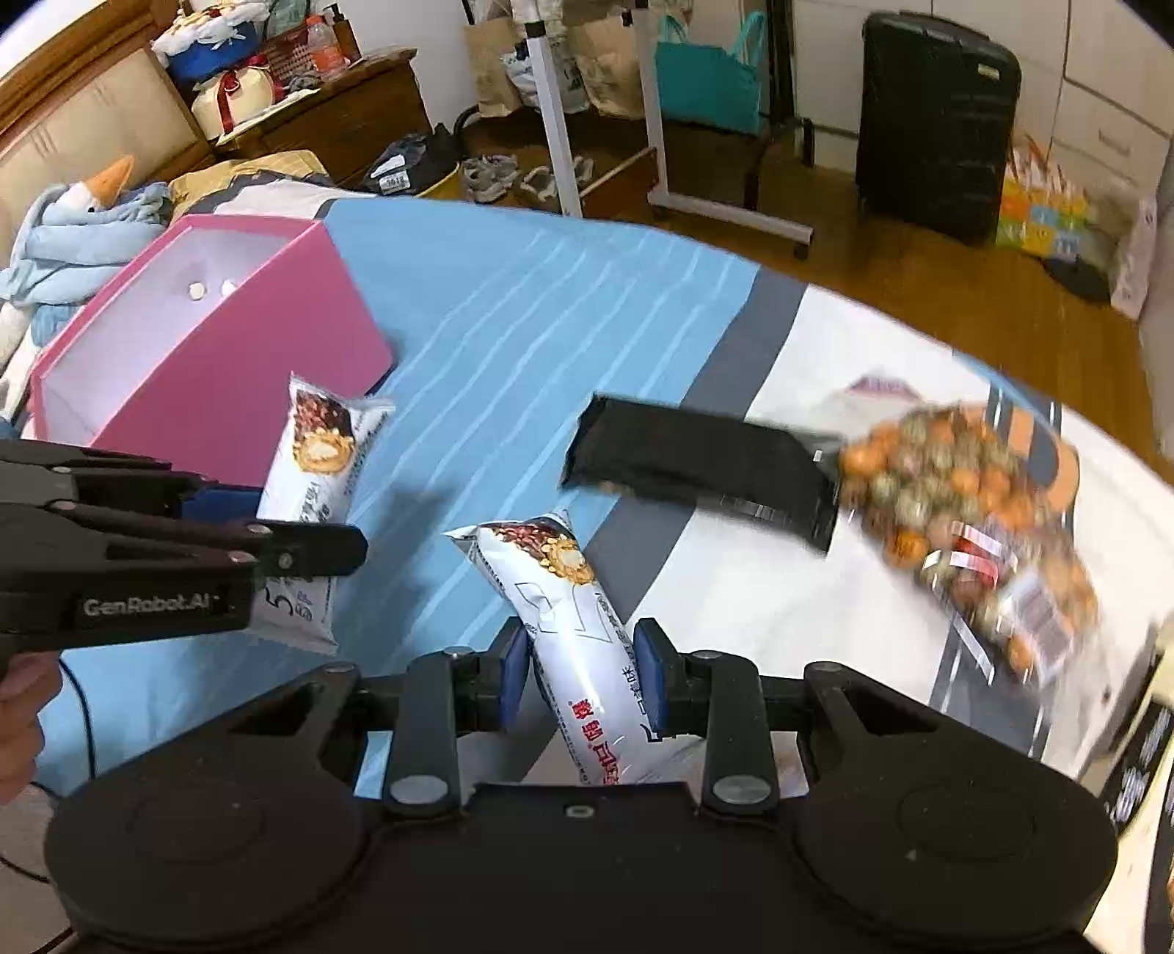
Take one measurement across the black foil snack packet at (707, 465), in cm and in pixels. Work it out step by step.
Real size ≈ 12.2 cm
Edge pixels: (577, 431), (837, 499)
Apparent size = √((837 - 577)² + (499 - 431)²) = 269 px
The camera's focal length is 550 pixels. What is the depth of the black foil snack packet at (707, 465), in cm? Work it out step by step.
Depth = focal length × real size / apparent size = 550 × 12.2 / 269 = 24.9 cm
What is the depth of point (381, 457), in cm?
28.5
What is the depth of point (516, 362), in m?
0.30
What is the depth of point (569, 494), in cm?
25.0
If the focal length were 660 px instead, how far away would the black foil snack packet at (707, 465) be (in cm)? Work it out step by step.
Depth = focal length × real size / apparent size = 660 × 12.2 / 269 = 29.9 cm
